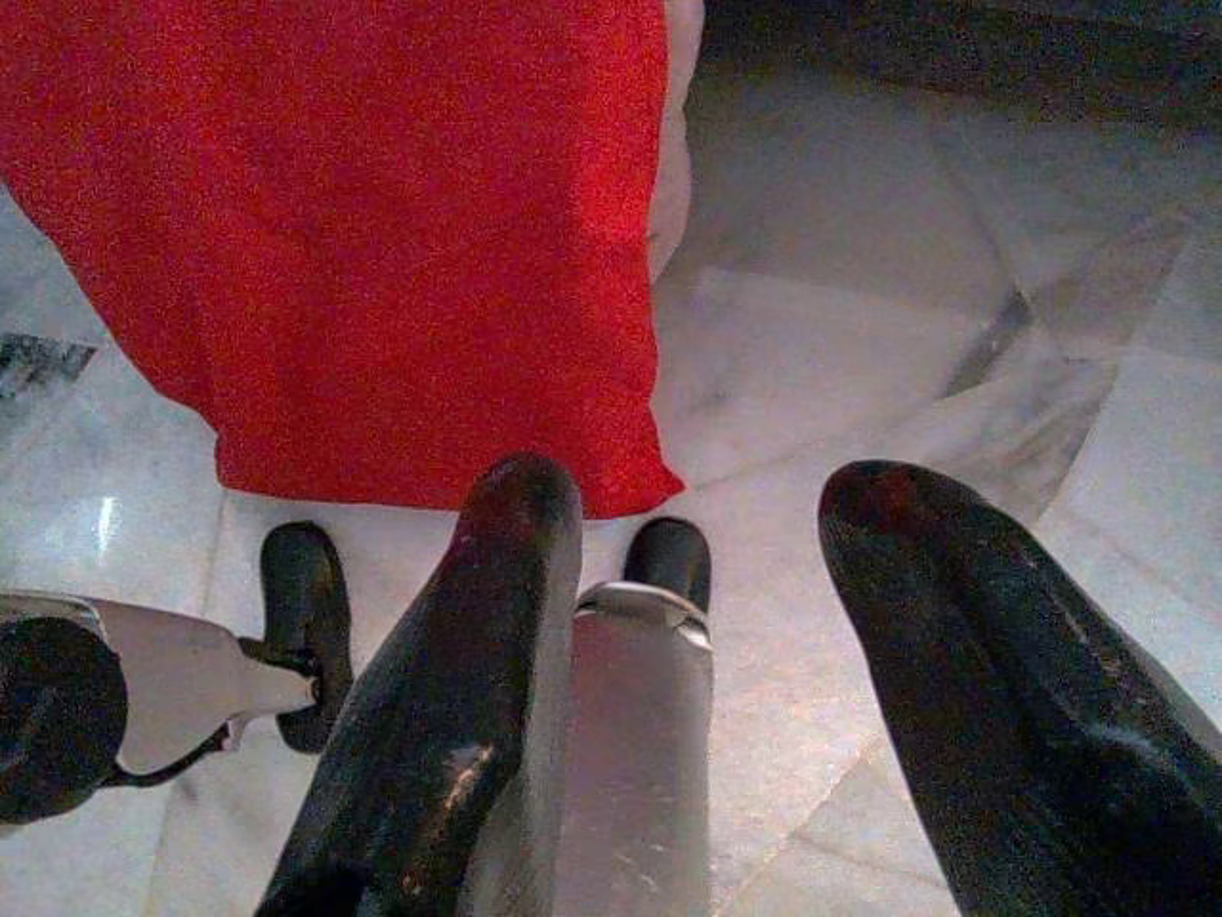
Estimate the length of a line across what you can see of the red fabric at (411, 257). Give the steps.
Actual span ≈ 31.0 cm
Edges: (65, 257), (644, 257)
Span in pixels = 644 − 65 = 579 px
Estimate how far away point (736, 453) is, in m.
0.620
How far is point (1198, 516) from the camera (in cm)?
59.6
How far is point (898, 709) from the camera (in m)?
0.084
